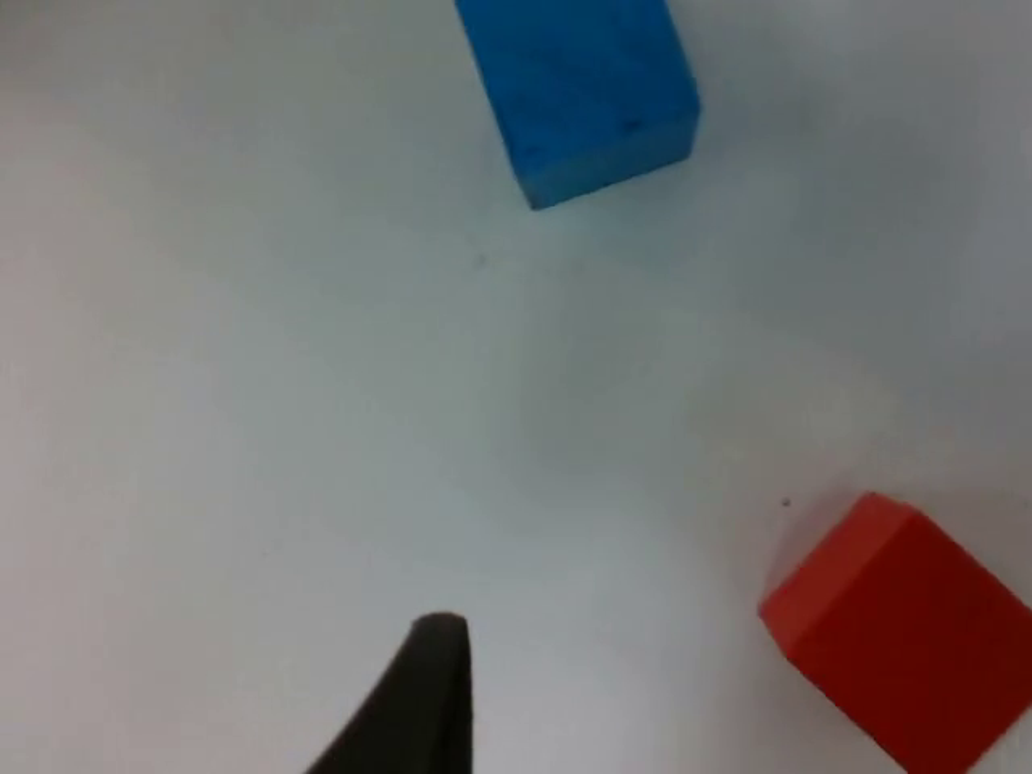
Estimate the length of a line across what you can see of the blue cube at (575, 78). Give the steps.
Real size: about 4.9 cm
Opposite edges: (492, 107), (681, 42)
Apparent size = sqrt((681 - 492)^2 + (107 - 42)^2) = 200 px
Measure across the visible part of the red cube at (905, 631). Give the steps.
Real size: about 6.5 cm
Opposite edges: (814, 544), (1007, 728)
Apparent size = sqrt((1007 - 814)^2 + (728 - 544)^2) = 267 px
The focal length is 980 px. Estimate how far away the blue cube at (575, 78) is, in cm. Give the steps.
Distance = focal length * real size / apparent size = 980 * 4.9 / 200 = 24.0 cm
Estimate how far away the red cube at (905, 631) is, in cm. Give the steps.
Distance = focal length * real size / apparent size = 980 * 6.5 / 267 = 23.9 cm
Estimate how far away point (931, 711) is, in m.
0.230
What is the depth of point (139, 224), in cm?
30.6
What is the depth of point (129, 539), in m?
0.304
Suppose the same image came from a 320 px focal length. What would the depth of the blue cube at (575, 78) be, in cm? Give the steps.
Distance = focal length * real size / apparent size = 320 * 4.9 / 200 = 7.8 cm
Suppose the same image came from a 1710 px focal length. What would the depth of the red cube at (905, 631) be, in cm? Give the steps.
Distance = focal length * real size / apparent size = 1710 * 6.5 / 267 = 41.6 cm
